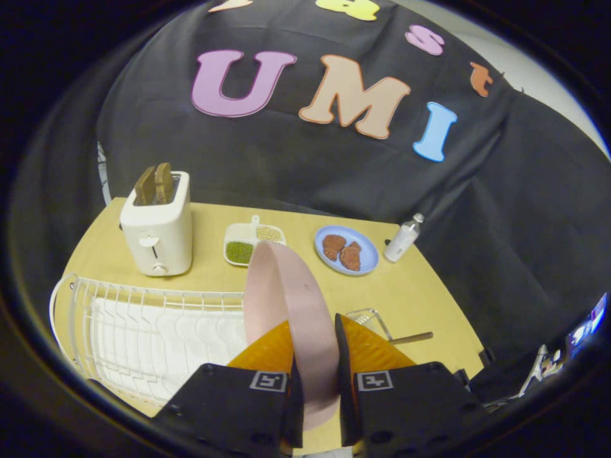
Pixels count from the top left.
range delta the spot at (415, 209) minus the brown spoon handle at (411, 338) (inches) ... 28
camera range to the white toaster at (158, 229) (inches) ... 11
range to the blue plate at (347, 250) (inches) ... 24
